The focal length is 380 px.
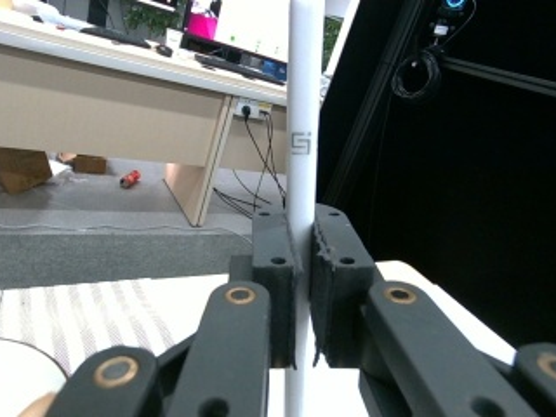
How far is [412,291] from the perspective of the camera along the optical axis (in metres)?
0.073

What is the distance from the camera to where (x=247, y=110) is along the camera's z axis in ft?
5.504

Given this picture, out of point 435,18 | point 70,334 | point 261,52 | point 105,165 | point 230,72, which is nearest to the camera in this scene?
point 70,334

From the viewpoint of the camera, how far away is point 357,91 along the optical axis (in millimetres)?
1519

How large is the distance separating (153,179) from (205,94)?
0.879 meters

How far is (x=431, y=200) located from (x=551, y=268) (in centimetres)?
42.3

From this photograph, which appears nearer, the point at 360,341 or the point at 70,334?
the point at 360,341

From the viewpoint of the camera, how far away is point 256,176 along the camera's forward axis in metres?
2.633

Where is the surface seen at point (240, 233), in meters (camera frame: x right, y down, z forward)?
(-0.200, 0.134, 1.997)

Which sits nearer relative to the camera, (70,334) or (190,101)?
(70,334)

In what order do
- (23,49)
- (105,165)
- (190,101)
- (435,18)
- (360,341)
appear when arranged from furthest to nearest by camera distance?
1. (105,165)
2. (190,101)
3. (435,18)
4. (23,49)
5. (360,341)

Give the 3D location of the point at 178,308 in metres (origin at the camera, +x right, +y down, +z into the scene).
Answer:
(-0.115, 0.115, 0.429)

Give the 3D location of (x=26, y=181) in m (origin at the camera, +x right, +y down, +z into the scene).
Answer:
(-1.167, -0.125, 1.697)

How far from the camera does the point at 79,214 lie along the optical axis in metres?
1.682

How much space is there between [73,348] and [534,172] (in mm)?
1276

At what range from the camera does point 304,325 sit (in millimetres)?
99

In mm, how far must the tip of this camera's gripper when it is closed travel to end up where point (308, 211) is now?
17

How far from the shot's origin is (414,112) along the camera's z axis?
1439mm

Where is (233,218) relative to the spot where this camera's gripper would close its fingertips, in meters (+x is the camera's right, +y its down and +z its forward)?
(-0.259, 0.047, 2.022)

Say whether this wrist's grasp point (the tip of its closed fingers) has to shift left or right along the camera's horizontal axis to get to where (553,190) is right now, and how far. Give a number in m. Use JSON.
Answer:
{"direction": "right", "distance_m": 0.789}

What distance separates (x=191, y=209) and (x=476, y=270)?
1.317m

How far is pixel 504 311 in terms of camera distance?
1204mm

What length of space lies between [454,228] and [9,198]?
183.1 centimetres

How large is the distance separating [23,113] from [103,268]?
624mm

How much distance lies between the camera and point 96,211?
175.9cm

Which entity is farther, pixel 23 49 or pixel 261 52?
pixel 261 52

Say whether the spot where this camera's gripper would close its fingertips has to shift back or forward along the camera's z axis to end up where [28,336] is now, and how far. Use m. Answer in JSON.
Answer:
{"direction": "forward", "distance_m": 0.204}
